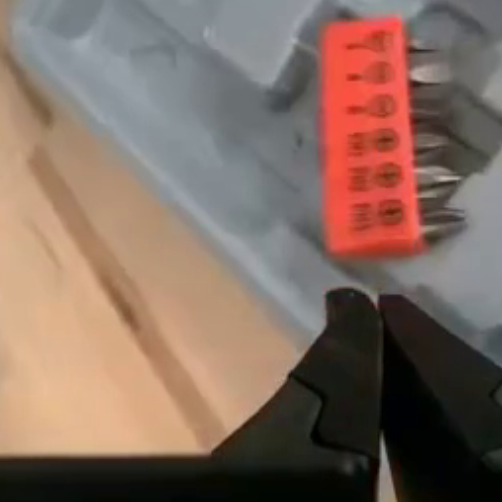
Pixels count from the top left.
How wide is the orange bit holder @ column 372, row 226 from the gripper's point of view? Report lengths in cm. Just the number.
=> 1.7
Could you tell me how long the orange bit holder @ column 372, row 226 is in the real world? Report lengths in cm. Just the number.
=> 4.7
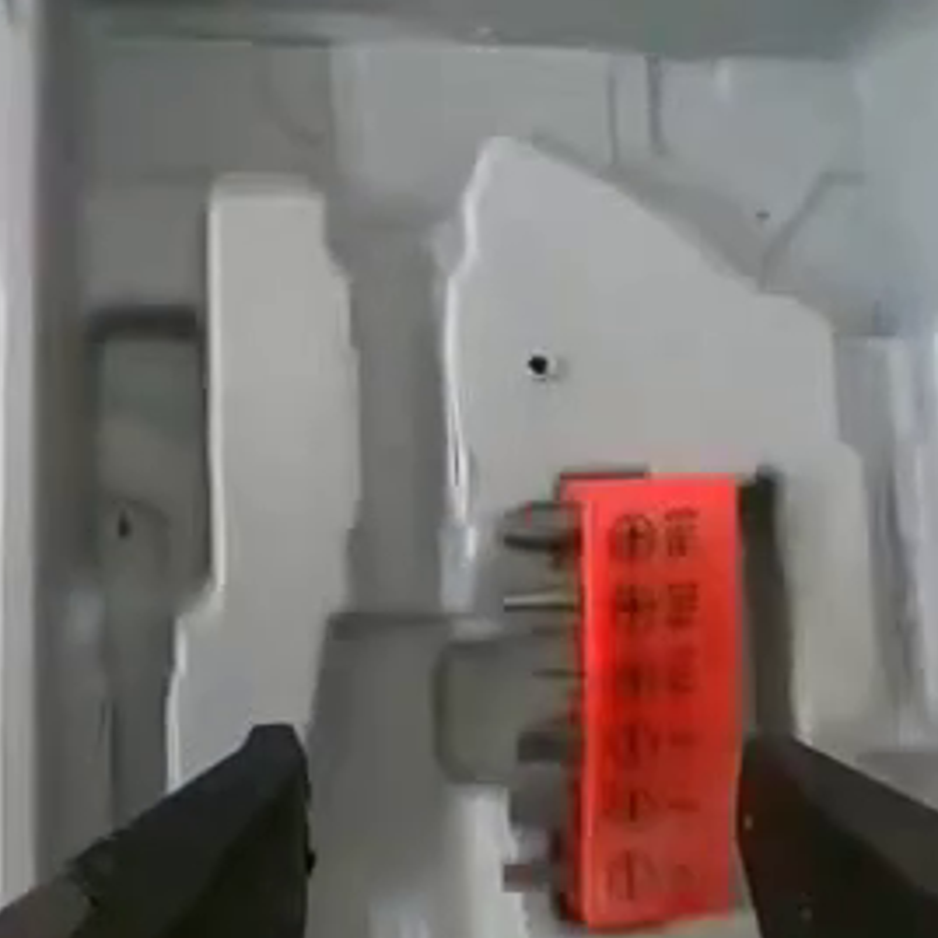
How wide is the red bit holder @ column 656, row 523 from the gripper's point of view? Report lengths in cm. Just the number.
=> 1.9
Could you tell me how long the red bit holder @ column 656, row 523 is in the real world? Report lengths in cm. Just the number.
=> 4.9
